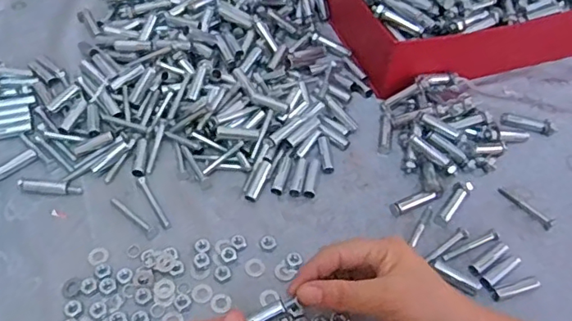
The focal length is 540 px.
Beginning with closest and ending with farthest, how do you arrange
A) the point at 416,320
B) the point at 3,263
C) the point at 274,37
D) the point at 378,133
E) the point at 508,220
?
1. the point at 416,320
2. the point at 3,263
3. the point at 508,220
4. the point at 378,133
5. the point at 274,37

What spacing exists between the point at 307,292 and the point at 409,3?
32.7 centimetres

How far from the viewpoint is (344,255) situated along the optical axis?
0.370 meters

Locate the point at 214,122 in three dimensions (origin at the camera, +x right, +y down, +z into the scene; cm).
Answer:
(-6.9, -3.7, 51.9)

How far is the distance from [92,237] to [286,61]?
27.1 cm

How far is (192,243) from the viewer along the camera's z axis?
0.457 m

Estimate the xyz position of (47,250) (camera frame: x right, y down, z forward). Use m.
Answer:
(-0.199, 0.075, 0.450)

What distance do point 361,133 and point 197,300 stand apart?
23.3cm

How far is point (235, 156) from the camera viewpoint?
1.662 feet

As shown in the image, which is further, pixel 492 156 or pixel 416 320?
pixel 492 156

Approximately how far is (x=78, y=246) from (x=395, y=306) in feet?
0.876

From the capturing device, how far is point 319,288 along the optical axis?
1.160ft

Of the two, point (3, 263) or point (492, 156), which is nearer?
point (3, 263)

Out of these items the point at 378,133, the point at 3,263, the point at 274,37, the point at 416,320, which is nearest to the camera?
the point at 416,320

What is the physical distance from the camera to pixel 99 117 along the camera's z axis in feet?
1.740

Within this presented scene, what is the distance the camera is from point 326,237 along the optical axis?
0.468m

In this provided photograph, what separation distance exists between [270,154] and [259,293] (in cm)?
13.5

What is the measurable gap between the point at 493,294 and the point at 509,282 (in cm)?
1.8

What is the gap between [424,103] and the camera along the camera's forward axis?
55.5cm

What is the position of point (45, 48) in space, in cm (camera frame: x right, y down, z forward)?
(-26.6, -12.3, 59.8)

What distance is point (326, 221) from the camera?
478mm

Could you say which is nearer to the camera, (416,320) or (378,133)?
(416,320)

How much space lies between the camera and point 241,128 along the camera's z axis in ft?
1.668
